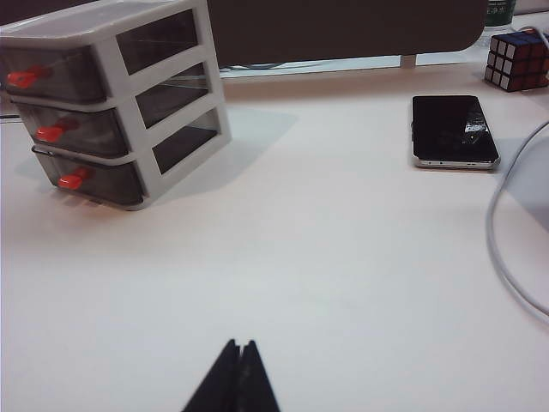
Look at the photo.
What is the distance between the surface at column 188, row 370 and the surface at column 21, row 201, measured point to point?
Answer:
287 millimetres
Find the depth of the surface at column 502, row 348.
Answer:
234 millimetres
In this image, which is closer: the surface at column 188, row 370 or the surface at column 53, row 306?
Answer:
the surface at column 188, row 370
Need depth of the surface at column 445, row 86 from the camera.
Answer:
585 millimetres
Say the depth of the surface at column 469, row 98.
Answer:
519 millimetres
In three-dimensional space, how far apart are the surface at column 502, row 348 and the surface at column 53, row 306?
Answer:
300 millimetres
